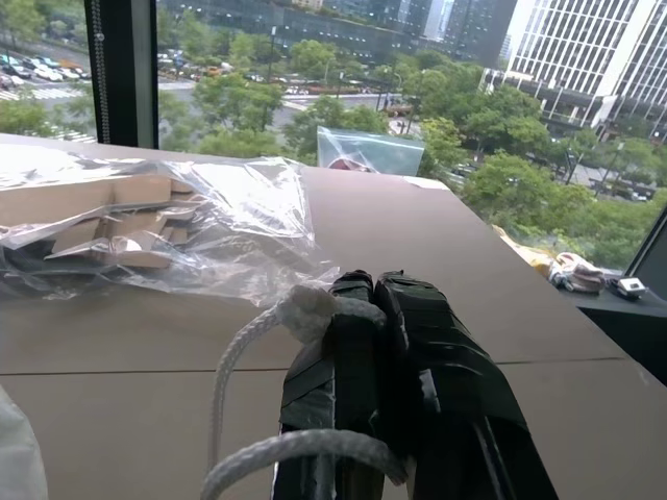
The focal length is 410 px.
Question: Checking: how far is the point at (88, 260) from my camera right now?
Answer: 29.3 centimeters.

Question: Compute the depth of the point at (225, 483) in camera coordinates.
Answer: 6.0 centimeters.

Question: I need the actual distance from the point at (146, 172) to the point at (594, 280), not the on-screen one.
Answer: 104.4 centimeters.

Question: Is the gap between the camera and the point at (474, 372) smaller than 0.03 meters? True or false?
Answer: False.

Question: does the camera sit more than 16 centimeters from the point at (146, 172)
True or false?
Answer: True.

